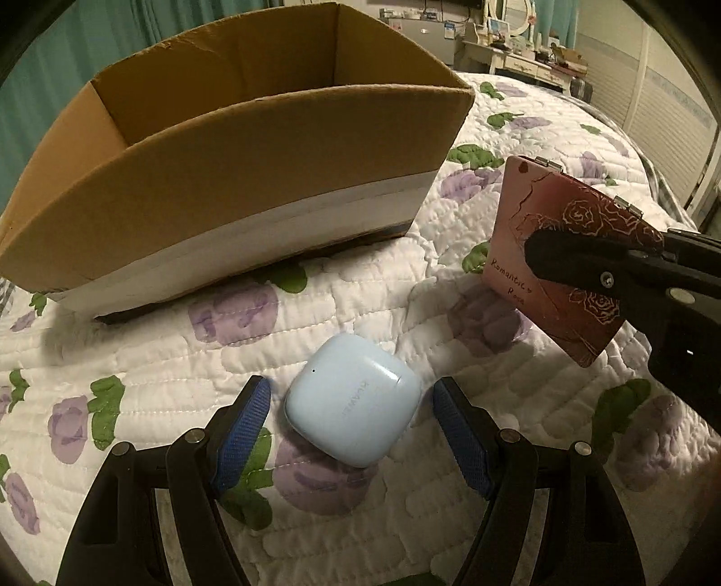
Question: Which sits further from the lens, pixel (389,97) or pixel (531,418)?
A: pixel (531,418)
B: pixel (389,97)
Answer: A

Question: Give the 3D distance separating pixel (301,117) and pixel (124,196).
A: 25.0 cm
B: 6.2 cm
C: 3.1 cm
D: 12.4 cm
Answer: B

Question: Tell me which of pixel (457,151) and pixel (301,117) is more distant from the lens.
A: pixel (457,151)
B: pixel (301,117)
Answer: A

Question: farther from camera: pixel (124,196) or pixel (334,520)?
A: pixel (334,520)
B: pixel (124,196)
Answer: A

Question: What's the depth of pixel (161,425) in this frame?
A: 9.8 cm
B: 46.2 cm
C: 21.3 cm
Answer: A

